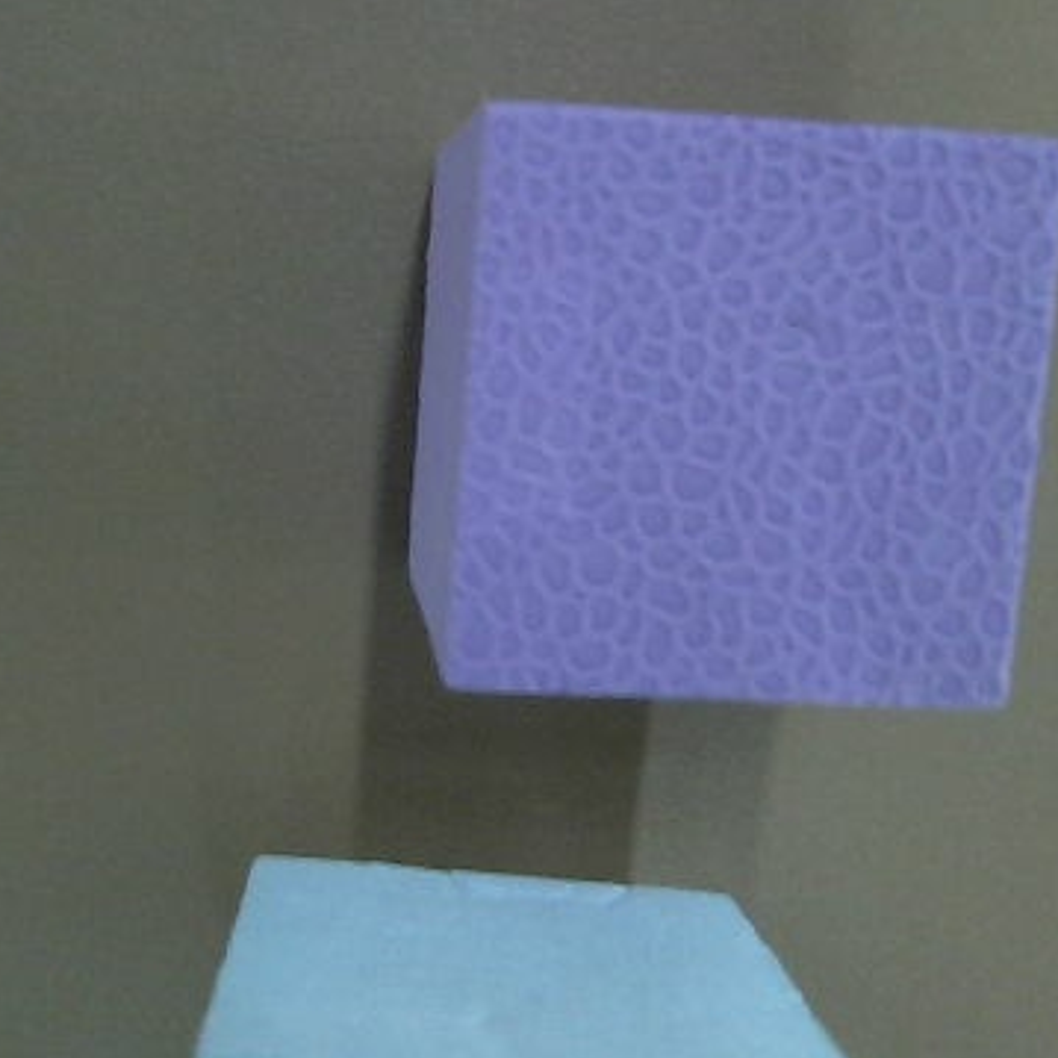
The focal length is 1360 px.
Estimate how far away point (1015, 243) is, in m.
0.139
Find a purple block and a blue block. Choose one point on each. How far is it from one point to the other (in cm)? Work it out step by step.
Purple block: pixel (747, 443), depth ≈ 14.0 cm
Blue block: pixel (514, 1018), depth ≈ 12.7 cm
Offset in the image plane ≈ 5.9 cm
Depth offset = 14.0 - 12.7 = 1.3 cm
Straight-line distance = √(offset in the image plane² + depth offset²) = √(5.9² + 1.3²) = 6.0 cm
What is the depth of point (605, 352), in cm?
13.8
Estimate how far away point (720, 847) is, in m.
0.210
